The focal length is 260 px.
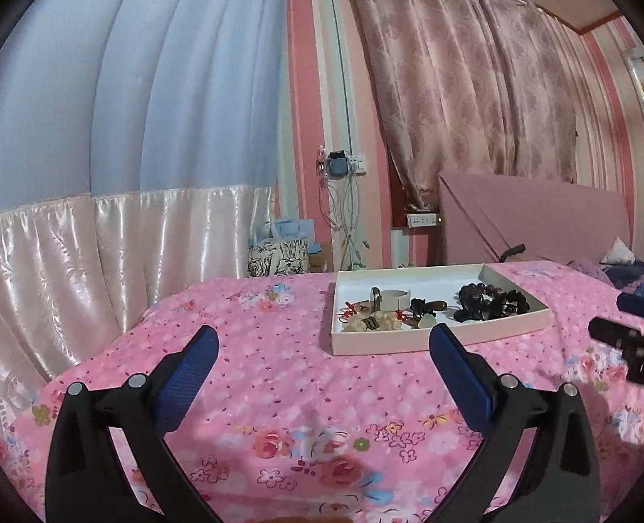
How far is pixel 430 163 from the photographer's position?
111.2cm

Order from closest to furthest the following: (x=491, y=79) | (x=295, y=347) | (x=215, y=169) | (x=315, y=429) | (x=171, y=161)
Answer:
(x=315, y=429), (x=295, y=347), (x=171, y=161), (x=215, y=169), (x=491, y=79)

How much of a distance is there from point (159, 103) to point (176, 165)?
0.496ft

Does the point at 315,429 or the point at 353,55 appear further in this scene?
the point at 353,55

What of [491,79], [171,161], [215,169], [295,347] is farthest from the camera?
[491,79]

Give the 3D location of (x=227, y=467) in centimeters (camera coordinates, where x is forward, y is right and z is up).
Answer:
(14.4, -7.4, -16.3)

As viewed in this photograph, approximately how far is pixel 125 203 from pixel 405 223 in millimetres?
1148

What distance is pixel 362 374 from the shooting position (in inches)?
10.41

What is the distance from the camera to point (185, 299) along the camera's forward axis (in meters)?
0.472

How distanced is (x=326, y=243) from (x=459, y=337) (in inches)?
39.47

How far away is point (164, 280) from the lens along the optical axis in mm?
501

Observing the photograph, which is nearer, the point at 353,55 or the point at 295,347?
the point at 295,347

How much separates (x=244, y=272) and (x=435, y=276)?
51.9 cm

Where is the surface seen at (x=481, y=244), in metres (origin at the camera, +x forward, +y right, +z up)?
(1.056, 0.762, 0.080)

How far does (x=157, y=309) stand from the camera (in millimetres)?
419

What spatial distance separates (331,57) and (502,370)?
4.689 feet

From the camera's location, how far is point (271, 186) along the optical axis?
120.5 centimetres

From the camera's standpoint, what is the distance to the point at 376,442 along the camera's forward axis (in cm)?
17.0

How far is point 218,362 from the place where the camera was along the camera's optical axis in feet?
0.929

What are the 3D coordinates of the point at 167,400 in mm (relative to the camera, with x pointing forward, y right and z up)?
(62, -49, -45)

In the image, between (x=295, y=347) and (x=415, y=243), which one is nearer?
(x=295, y=347)

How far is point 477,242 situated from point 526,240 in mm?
339

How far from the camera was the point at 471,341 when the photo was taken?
281mm
